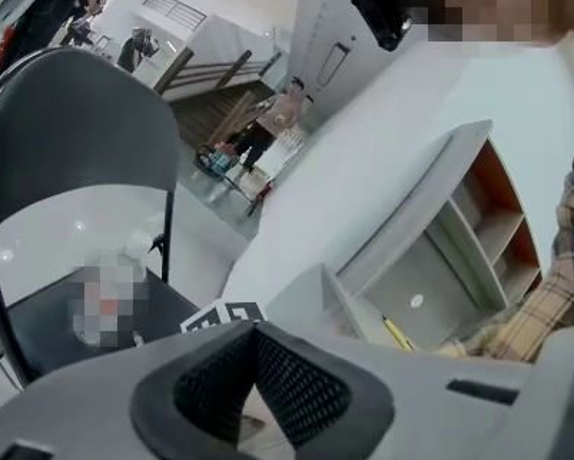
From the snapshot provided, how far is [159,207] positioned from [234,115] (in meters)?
2.34

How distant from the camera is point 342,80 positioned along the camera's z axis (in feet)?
10.54

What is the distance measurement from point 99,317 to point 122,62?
4793 mm

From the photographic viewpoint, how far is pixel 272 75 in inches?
169.38

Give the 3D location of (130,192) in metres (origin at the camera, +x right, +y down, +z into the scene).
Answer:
(-1.289, -0.303, 1.490)

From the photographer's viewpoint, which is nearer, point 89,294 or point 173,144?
point 89,294

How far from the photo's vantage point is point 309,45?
2.86 m

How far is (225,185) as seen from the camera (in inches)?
112.42

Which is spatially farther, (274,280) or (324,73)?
(324,73)

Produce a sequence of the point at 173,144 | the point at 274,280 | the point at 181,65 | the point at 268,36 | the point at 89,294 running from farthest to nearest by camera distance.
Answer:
the point at 268,36, the point at 181,65, the point at 274,280, the point at 173,144, the point at 89,294

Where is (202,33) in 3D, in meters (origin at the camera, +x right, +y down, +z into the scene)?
(-1.358, -3.439, 2.721)

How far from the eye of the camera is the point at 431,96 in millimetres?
633

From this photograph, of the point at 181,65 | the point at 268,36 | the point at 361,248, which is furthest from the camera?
the point at 268,36

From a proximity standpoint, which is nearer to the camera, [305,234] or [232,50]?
[305,234]

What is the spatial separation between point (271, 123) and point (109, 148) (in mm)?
3535

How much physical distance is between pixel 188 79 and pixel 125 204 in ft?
11.01

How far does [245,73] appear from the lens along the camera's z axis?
4183 mm

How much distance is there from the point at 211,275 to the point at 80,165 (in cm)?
132.6

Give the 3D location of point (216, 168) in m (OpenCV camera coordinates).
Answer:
(-0.943, -0.842, 2.745)

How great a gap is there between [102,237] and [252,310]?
1210 millimetres

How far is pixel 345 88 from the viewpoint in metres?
3.35

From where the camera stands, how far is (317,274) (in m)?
0.63

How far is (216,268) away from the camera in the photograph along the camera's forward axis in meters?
1.56
